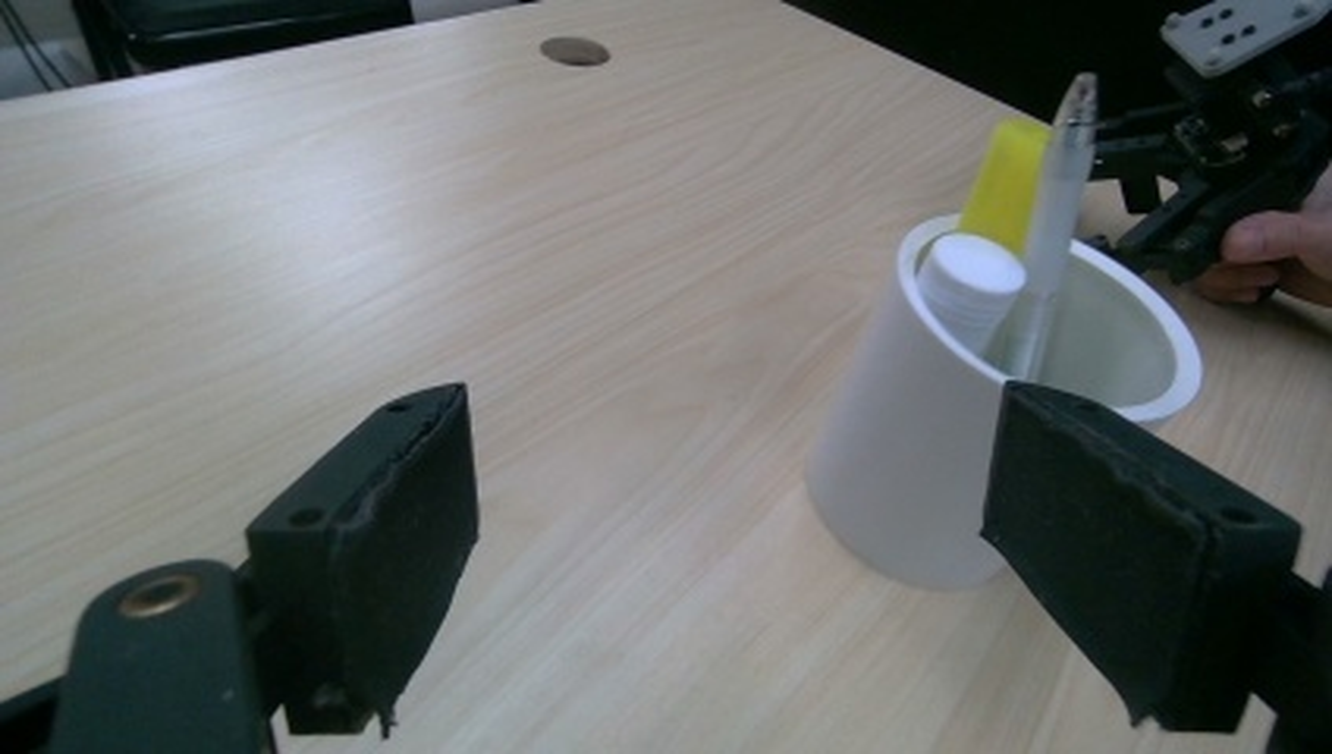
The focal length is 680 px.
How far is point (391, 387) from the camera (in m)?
0.259
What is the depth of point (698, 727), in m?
0.195
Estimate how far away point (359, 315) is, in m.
0.281
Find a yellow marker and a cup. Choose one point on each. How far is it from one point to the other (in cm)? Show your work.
Yellow marker: pixel (997, 215), depth ≈ 19.4 cm
Cup: pixel (900, 463), depth ≈ 20.6 cm
Gap across the image ≈ 7.6 cm
Depth gap = 20.6 − 19.4 = 1.2 cm
Distance = √(gap across the image² + depth gap²) = √(7.6² + 1.2²) = 7.7 cm
